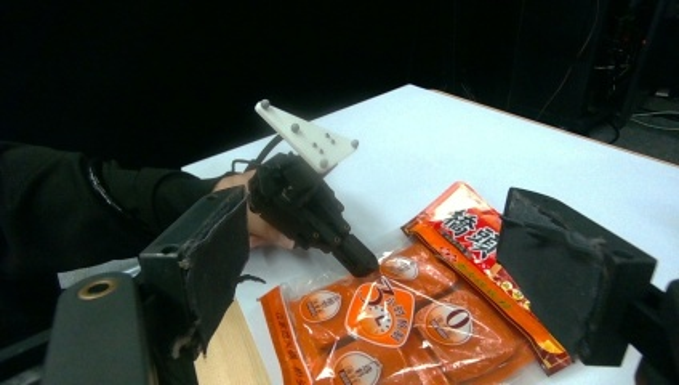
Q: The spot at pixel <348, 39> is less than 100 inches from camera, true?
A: yes
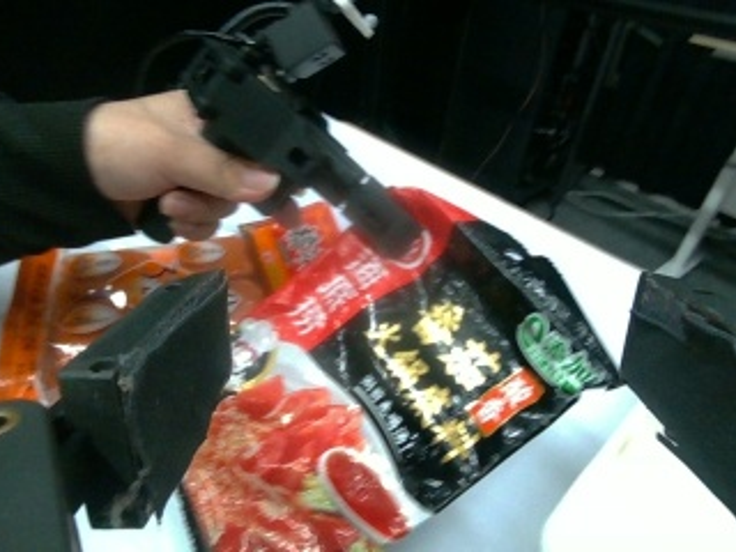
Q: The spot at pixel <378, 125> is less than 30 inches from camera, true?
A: no
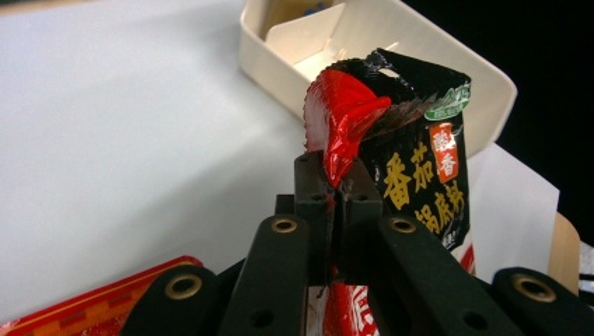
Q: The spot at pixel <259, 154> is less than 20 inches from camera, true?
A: yes
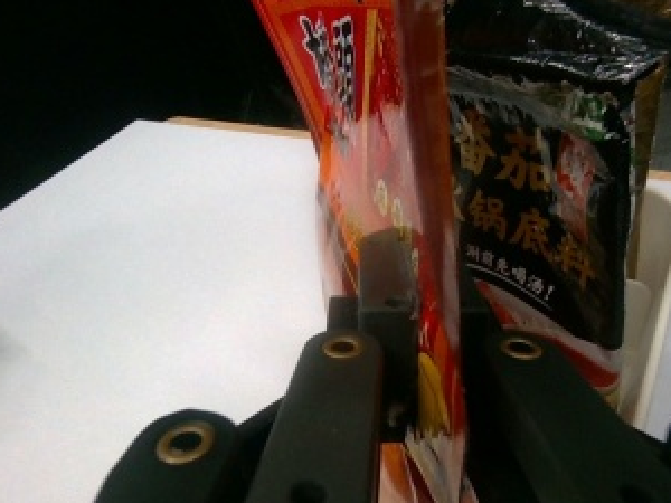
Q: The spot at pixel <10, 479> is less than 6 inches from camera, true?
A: no
